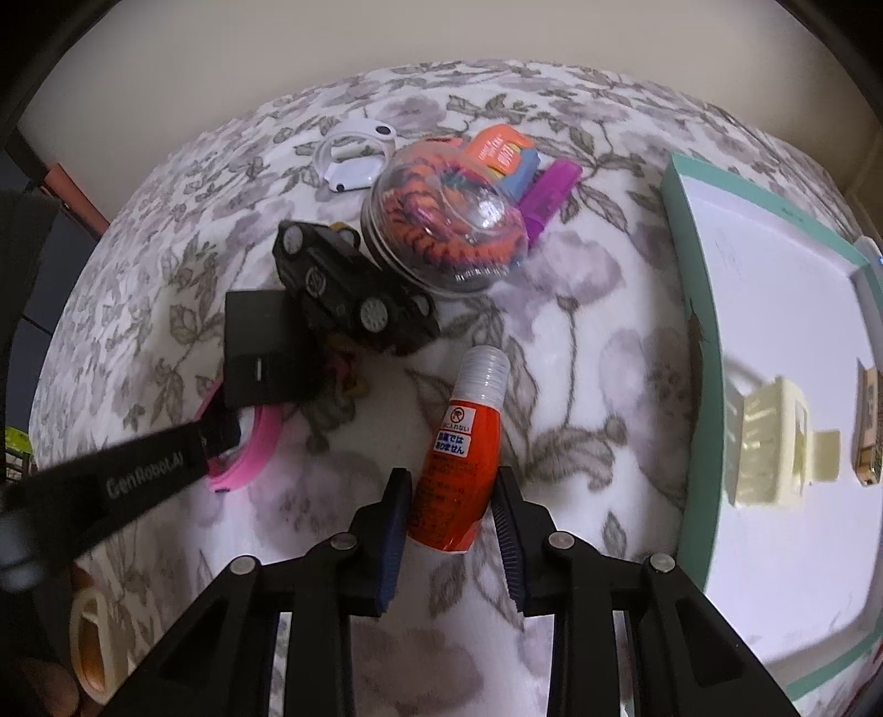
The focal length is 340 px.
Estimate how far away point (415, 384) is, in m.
0.14
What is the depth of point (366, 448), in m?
0.14
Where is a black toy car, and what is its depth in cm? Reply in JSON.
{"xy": [345, 294], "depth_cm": 10.2}
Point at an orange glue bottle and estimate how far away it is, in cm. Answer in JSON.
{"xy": [455, 483], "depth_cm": 10.8}
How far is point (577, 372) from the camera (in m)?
0.13
